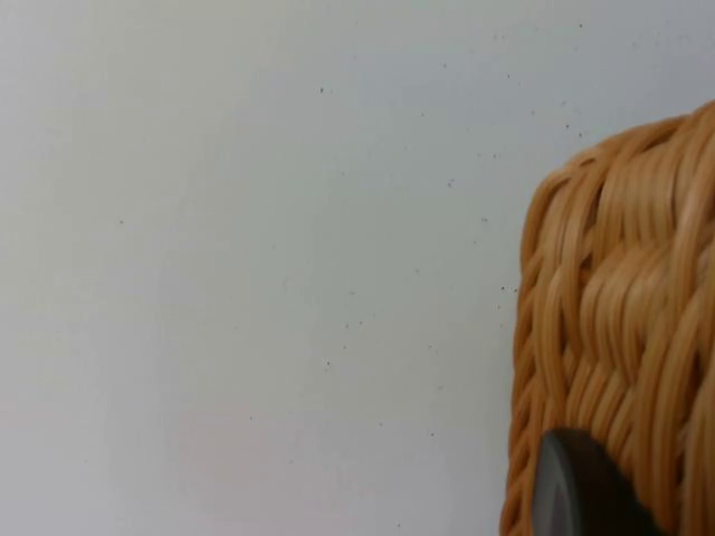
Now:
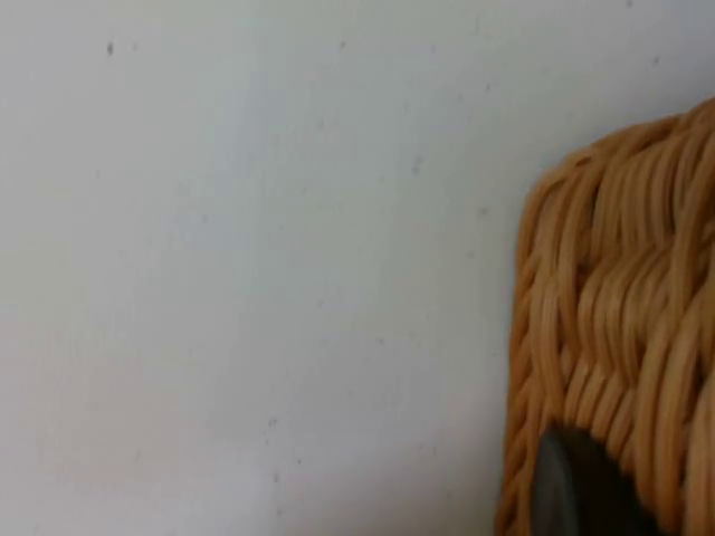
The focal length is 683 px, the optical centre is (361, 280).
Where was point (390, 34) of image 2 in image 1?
[448, 110]
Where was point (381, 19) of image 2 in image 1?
[445, 102]
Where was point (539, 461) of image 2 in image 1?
on the gripper
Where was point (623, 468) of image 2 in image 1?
on the gripper
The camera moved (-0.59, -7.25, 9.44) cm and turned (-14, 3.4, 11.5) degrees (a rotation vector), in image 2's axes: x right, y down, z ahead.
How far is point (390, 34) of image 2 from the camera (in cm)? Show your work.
In image 1: (448, 110)
Lens distortion: small
Without the rotation = (448, 110) rotated by (14, -3.4, -11.5) degrees = (357, -92)
Shift in y = -92 - 34 = -126 px
Pixels from centre = -92 - 280 = -372 px
Depth = (focal length * move down - pixels from centre * move ahead) / shift = (683 * (-7.25) - (-372) * 9.44) / (-126) = (-4951.75 - (-3511.68)) / (-126) = -1440.07 / (-126) = 11.4 cm
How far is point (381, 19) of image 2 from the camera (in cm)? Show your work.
In image 1: (445, 102)
Lens distortion: small
Without the rotation = (445, 102) rotated by (14, -3.4, -11.5) degrees = (352, -101)
Shift in y = -101 - 19 = -120 px
Pixels from centre = -101 - 280 = -381 px
Depth = (focal length * move down - pixels from centre * move ahead) / shift = (683 * (-7.25) - (-381) * 9.44) / (-120) = (-4951.75 - (-3596.64)) / (-120) = -1355.11 / (-120) = 11.3 cm
